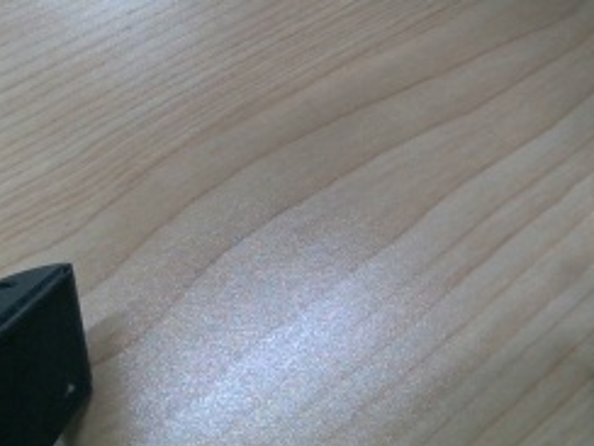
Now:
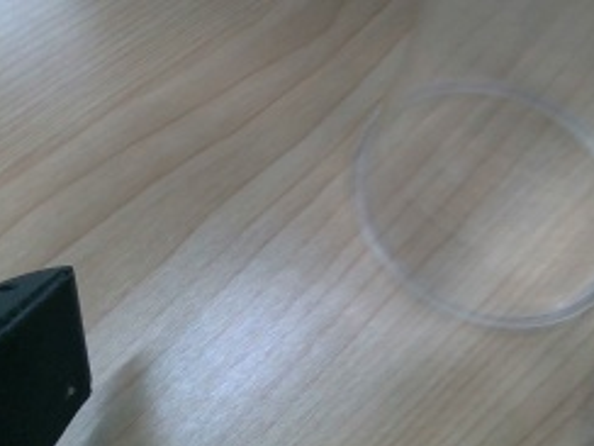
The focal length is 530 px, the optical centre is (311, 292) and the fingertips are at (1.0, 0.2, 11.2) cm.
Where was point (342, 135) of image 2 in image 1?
[593, 131]
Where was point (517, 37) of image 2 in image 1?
out of view
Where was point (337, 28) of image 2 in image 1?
[588, 9]
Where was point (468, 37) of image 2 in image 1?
out of view
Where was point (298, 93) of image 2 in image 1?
[543, 77]
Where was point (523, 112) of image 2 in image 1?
out of view
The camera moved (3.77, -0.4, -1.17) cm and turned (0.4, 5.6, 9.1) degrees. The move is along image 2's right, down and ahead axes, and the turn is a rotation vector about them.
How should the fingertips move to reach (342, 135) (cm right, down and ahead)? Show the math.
In image 1: (593, 131)
Lens distortion: small
With the camera's turn undone = (593, 131) rotated by (-0.4, -5.6, -9.1) degrees = (502, 105)
Shift in x = 502 - 342 = 160 px
Pixels from centre = 502 - 311 = 191 px
Depth = (focal length * move right - pixels from centre * move ahead) / shift = (530 * 3.77 - 191 * (-1.17)) / 160 = (1998.1 - (-223.47)) / 160 = 2221.57 / 160 = 13.9 cm
Right of the camera = (x - centre x) * depth / focal length = (342 - 311) * 13.9 / 530 = 0.8 cm
Down from the camera = (y - centre y) * depth / focal length = (135 - 292) * 13.9 / 530 = -4.1 cm
Offset = (right, down, depth) - fingertips = (0.8, -4.1, 13.9) - (1.0, 0.2, 11.2) = (-0.2, -4.3, 2.7) cm
Between the fingers? no
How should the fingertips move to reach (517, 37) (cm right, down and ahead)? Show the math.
In image 1: out of view, so can't triangulate
Depth by eye ≈ 15.2 cm
Right of the camera = (x - centre x) * depth / focal length = (517 - 311) * 15.2 / 530 = 5.9 cm
Down from the camera = (y - centre y) * depth / focal length = (37 - 292) * 15.2 / 530 = -7.3 cm
Offset = (right, down, depth) - fingertips = (5.9, -7.3, 15.2) - (1.0, 0.2, 11.2) = (4.9, -7.5, 4.0) cm
Between the fingers? no
